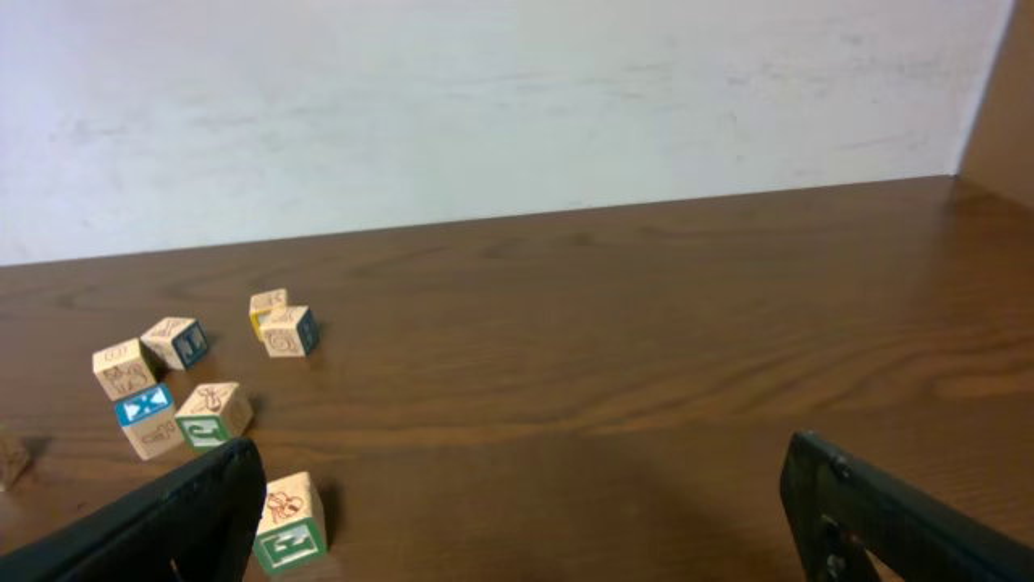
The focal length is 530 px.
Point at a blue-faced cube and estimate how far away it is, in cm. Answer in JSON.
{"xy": [146, 411], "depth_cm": 32.5}
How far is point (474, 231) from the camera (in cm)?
58.7
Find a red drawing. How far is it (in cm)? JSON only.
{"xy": [285, 506], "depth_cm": 25.6}
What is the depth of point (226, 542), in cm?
8.5
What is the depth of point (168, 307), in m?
0.494
